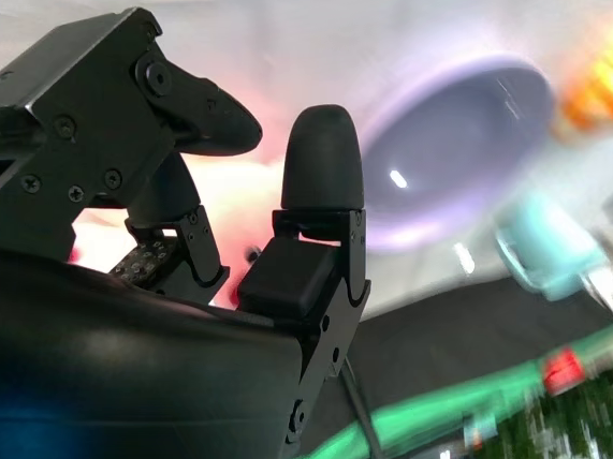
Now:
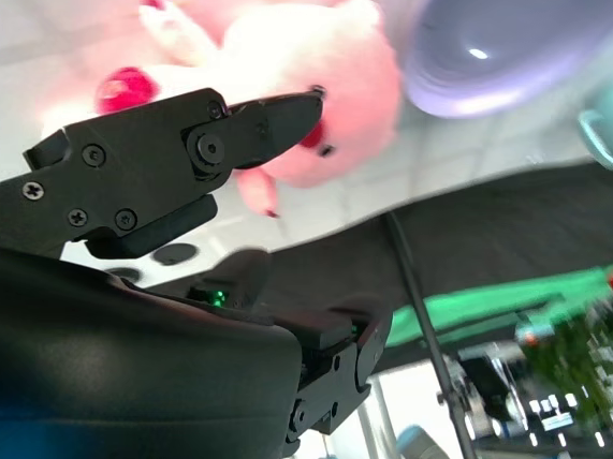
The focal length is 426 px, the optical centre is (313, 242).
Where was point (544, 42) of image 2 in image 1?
[458, 179]
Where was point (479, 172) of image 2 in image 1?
[412, 288]
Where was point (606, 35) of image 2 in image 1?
[508, 174]
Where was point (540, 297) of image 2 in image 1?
[482, 396]
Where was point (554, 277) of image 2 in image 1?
[492, 376]
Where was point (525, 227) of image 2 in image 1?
[458, 329]
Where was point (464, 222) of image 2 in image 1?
[401, 328]
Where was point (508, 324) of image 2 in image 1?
[455, 430]
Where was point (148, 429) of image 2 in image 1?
on the gripper
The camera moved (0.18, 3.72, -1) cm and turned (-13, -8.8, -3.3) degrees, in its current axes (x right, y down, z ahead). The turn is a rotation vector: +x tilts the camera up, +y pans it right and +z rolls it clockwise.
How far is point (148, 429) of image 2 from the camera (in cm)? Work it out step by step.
Match in image 1: it moves with the camera, so can't triangulate
Estimated depth ≈ 6.1 cm
